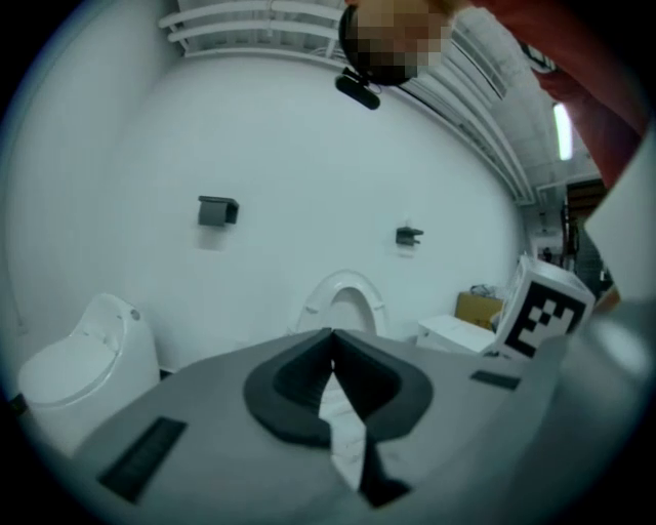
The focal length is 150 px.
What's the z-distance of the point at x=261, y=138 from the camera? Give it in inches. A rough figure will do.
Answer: 30 inches
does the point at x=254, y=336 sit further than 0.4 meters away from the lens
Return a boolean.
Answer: true
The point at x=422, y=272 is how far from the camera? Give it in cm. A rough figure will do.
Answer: 106 centimeters
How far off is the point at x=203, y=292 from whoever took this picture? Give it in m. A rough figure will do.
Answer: 0.67 meters
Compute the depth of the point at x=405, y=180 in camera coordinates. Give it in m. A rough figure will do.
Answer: 1.04 meters
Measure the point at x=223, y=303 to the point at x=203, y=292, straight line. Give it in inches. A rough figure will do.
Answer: 5 inches
